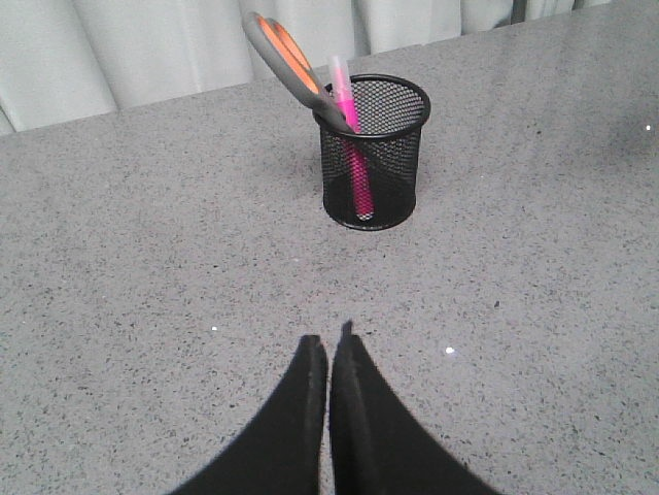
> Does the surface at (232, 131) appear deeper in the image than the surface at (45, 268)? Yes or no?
Yes
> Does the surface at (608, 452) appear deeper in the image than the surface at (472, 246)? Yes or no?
No
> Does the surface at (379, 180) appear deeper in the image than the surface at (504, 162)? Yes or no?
No
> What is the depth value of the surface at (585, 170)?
46.6 cm
